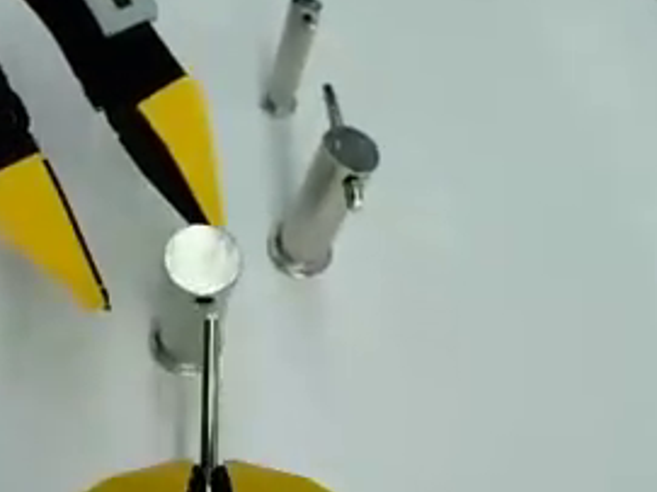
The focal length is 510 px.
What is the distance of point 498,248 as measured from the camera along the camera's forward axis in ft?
0.812

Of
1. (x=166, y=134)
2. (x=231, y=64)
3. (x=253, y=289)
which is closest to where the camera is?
(x=166, y=134)

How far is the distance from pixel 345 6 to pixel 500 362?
24.1 cm

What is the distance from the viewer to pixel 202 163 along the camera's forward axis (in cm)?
14.7

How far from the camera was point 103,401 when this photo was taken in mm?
156

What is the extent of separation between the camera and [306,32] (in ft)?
0.672

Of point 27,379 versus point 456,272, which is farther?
point 456,272

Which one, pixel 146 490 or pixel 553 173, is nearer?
pixel 146 490

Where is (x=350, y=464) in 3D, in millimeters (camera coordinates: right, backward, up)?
(11, -173, -77)

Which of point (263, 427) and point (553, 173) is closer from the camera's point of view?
point (263, 427)

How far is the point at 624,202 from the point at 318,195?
0.254 meters

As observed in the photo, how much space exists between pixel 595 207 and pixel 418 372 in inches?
7.06

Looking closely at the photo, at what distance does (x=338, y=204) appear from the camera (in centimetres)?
16.7

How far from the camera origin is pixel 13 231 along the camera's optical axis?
0.112m

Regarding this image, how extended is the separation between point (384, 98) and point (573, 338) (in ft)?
0.529

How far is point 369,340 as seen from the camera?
0.657 ft

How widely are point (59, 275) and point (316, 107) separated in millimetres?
171

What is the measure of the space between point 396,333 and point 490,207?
3.79 inches

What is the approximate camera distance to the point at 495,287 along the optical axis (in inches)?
9.25

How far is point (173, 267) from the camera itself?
0.119 metres

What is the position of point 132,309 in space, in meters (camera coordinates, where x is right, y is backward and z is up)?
(-0.070, -0.175, -0.023)

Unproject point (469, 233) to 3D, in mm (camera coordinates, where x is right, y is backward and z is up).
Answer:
(69, -246, 6)

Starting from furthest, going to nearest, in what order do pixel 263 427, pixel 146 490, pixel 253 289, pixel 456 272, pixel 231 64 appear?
pixel 231 64
pixel 456 272
pixel 253 289
pixel 263 427
pixel 146 490
